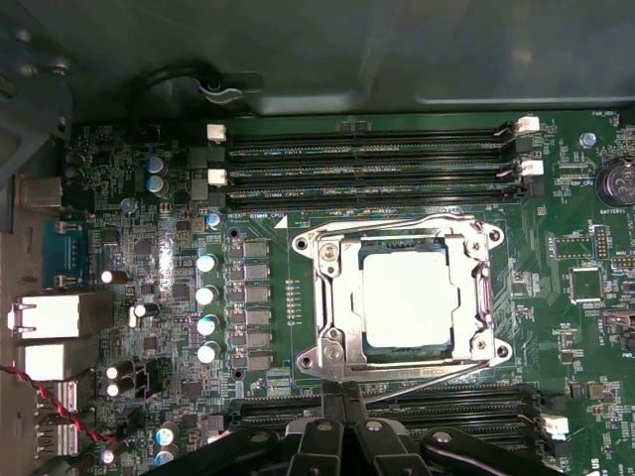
Query: Based on this photo, what's the distance between the surface at (61, 410) and the cpu cover at pixel (475, 302)?
Result: 0.177 m
Query: Based on this photo, what's the distance between the surface at (463, 226) and the surface at (131, 331)?
Result: 0.166 m
Query: Based on this photo, what's the distance between the surface at (471, 328) and the surface at (141, 377)?
Result: 0.151 m
Query: Based on this photo, what's the distance between the surface at (17, 287) and the surface at (377, 140)?
Result: 0.169 m
